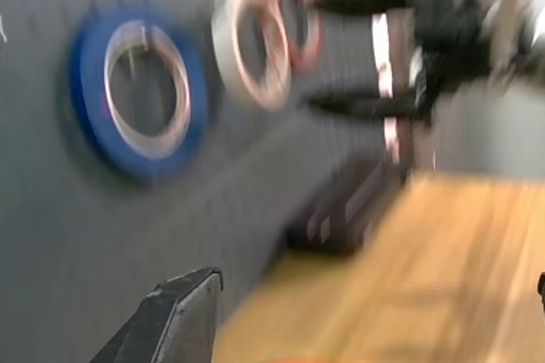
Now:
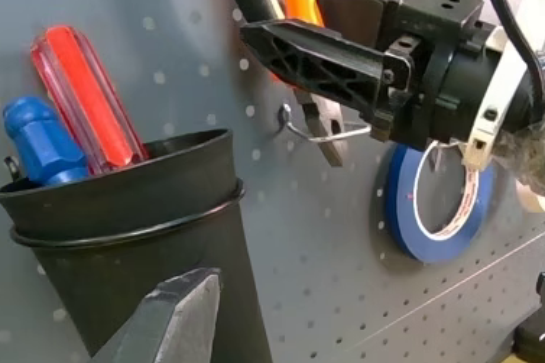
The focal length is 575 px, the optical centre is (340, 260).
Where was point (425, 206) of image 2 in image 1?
[128, 113]
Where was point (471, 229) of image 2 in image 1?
[194, 133]
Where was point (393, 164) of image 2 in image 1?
[72, 69]
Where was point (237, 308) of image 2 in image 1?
out of view
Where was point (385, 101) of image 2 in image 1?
moved
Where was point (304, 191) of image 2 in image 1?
out of view
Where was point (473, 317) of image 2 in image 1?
[231, 225]
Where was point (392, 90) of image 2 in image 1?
moved
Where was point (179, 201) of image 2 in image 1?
out of view
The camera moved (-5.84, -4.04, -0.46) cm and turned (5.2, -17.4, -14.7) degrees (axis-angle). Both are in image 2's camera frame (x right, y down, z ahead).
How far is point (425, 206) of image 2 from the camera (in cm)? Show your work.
Same point in image 1: (128, 113)
Lens distortion: small
Corrected for the turn = (128, 113) rotated by (-5.2, 17.4, 14.7) degrees = (346, 150)
Shift in x = 346 - 425 = -79 px
Pixels from centre = 346 - 340 = 6 px
Depth = (focal length * move right - pixels from centre * move ahead) / shift = (575 * (-5.84) - 6 * (-0.46)) / (-79) = (-3358 - (-2.76)) / (-79) = -3355.24 / (-79) = 42.5 cm
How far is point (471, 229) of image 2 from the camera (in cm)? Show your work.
Same point in image 1: (194, 133)
Lens distortion: small
Corrected for the turn = (194, 133) rotated by (-5.2, 17.4, 14.7) degrees = (400, 179)
Shift in x = 400 - 471 = -71 px
Pixels from centre = 400 - 340 = 60 px
Depth = (focal length * move right - pixels from centre * move ahead) / shift = (575 * (-5.84) - 60 * (-0.46)) / (-71) = (-3358 - (-27.6)) / (-71) = -3330.4 / (-71) = 46.9 cm
